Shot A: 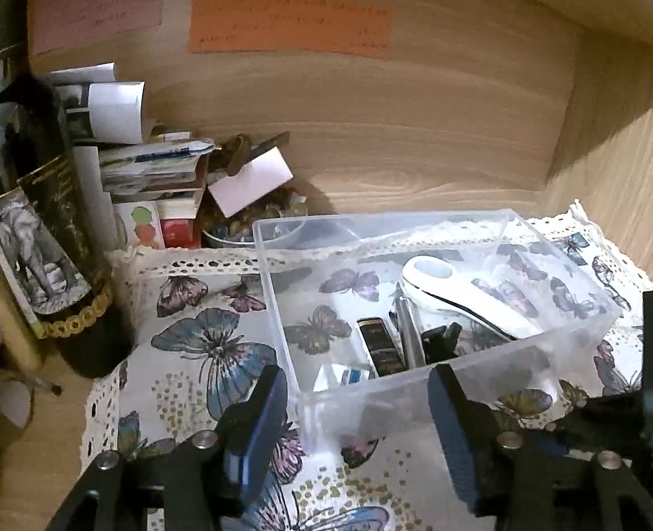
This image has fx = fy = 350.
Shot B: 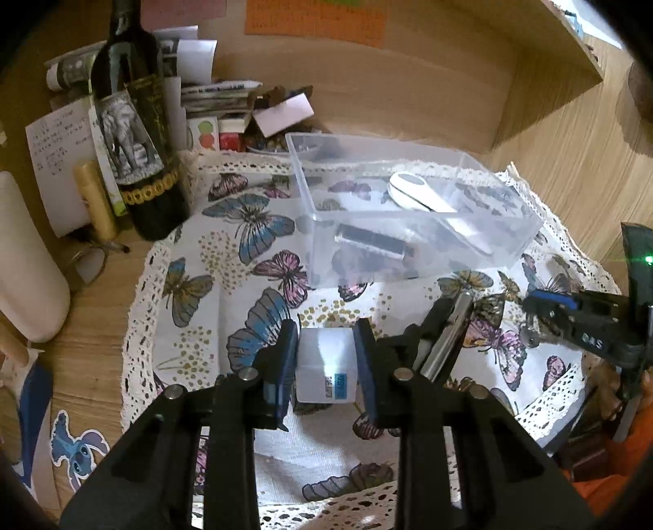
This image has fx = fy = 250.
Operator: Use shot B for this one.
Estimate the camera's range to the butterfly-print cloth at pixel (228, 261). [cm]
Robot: 20.3
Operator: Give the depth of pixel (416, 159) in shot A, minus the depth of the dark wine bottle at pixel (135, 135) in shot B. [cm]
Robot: 27.3
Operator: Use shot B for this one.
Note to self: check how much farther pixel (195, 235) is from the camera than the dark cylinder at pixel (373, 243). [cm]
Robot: 4.7
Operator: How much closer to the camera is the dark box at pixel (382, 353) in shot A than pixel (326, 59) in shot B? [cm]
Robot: 4.0
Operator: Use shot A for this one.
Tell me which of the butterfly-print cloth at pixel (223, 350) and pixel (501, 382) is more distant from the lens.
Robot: butterfly-print cloth at pixel (223, 350)
